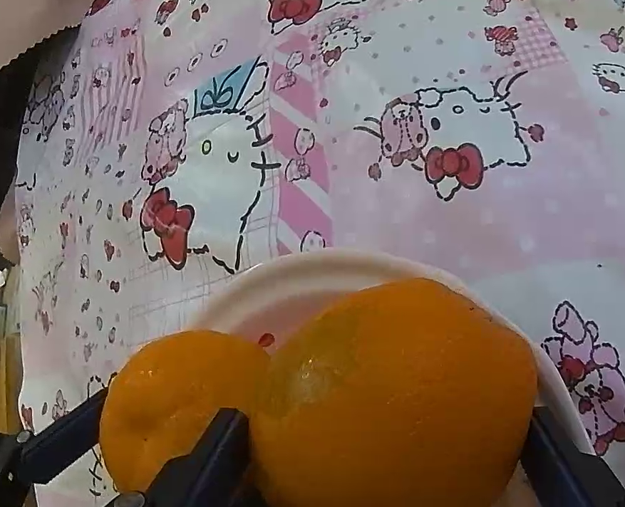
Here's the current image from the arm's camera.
Prompt: Estimate, in the real 3D scene, the distance from pixel (378, 230) to pixel (591, 92).
a: 10.3 cm
b: 5.2 cm
c: 20.5 cm
Response: a

Prompt: 9 cm — is pixel (378, 230) closer than that to the camera?
a: No
b: Yes
Response: a

Prompt: what depth is pixel (606, 50) at
a: 22.5 cm
b: 13.5 cm
c: 37.5 cm
Response: b

Prompt: which of pixel (180, 278) and pixel (591, 92) does the camera see from farther away
a: pixel (591, 92)
b: pixel (180, 278)
Response: b

Prompt: Estimate the camera's range to pixel (559, 322).
a: 6.5 cm
b: 12.5 cm
Response: b

Prompt: Under 30 cm from the camera, pixel (578, 119)?
a: No
b: Yes
Response: b

Prompt: please estimate depth for pixel (434, 269)
a: 14.1 cm
b: 23.6 cm
c: 39.3 cm
Response: a

Prompt: What is the distance between pixel (180, 278) and pixel (578, 119), measured point to point?
a: 9.6 cm
b: 13.9 cm
c: 20.2 cm
Response: c

